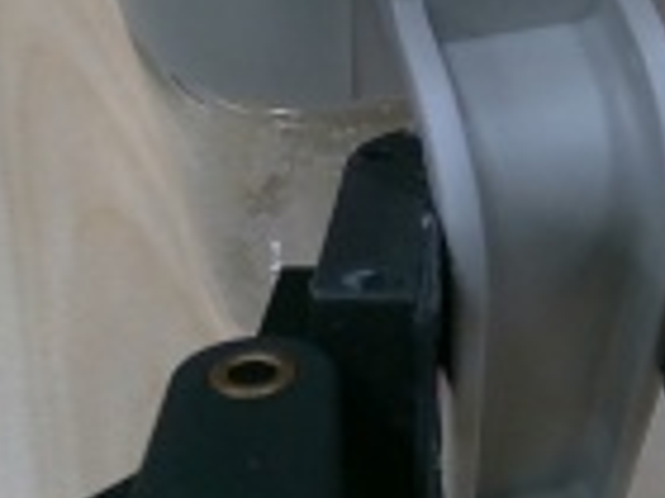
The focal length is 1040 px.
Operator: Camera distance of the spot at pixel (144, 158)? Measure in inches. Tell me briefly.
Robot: 7.6 in.
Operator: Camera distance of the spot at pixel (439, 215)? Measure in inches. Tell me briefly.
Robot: 3.3 in.
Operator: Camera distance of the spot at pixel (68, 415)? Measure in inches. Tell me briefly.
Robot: 6.6 in.
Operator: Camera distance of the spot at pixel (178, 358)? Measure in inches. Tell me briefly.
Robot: 6.7 in.
